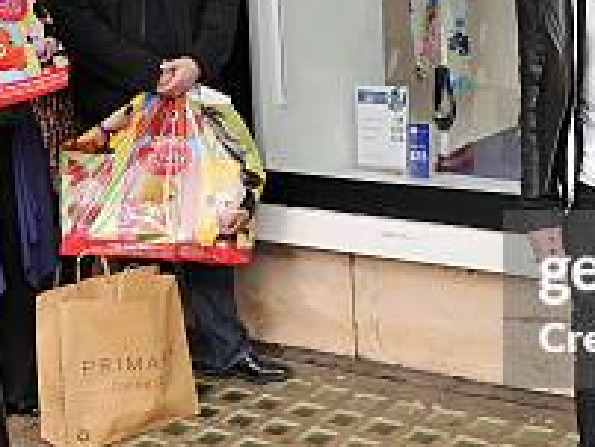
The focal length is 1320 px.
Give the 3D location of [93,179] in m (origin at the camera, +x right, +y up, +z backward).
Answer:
(-0.61, 0.14, -4.00)

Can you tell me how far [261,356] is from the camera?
4.51 meters

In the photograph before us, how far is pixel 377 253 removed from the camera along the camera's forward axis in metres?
4.23

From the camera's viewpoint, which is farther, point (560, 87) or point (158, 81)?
point (158, 81)

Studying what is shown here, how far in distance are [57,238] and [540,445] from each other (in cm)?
157

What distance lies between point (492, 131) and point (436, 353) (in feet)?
2.55

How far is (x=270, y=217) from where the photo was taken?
4.49m

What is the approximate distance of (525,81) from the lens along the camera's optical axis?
121 inches

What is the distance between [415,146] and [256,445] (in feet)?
3.92

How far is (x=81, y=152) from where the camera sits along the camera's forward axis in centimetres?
400

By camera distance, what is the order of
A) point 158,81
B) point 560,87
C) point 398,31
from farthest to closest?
point 398,31
point 158,81
point 560,87

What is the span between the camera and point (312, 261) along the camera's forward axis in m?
4.49

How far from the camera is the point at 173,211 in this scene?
402 cm

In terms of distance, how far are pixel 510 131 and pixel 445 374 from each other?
32.4 inches

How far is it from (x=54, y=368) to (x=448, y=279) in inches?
49.0

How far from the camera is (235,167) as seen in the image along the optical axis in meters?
4.05

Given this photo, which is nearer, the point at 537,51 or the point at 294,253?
the point at 537,51

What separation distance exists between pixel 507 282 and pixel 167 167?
1.09 m

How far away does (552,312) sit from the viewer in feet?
13.1

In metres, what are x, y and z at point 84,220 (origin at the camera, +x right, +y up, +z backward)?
(-0.64, 0.01, -3.99)

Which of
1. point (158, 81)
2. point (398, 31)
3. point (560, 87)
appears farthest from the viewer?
point (398, 31)

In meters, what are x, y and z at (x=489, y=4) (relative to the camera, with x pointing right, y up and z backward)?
(0.69, 0.78, -4.67)
